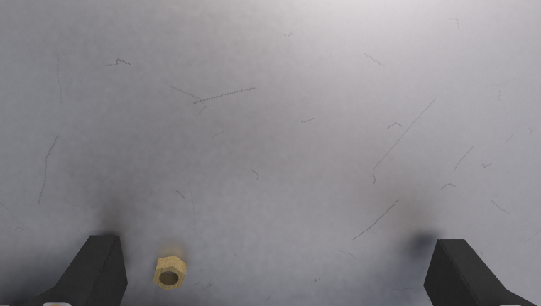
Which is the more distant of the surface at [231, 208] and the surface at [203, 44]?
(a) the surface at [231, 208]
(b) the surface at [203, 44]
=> a
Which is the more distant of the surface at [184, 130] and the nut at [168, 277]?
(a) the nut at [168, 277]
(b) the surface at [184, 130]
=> a
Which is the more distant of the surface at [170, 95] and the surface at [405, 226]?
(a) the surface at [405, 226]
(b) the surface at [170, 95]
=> a
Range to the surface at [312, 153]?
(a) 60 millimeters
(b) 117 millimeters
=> b
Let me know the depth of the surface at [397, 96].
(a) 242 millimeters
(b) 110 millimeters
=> b
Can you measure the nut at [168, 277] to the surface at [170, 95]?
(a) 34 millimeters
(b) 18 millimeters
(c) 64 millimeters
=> c
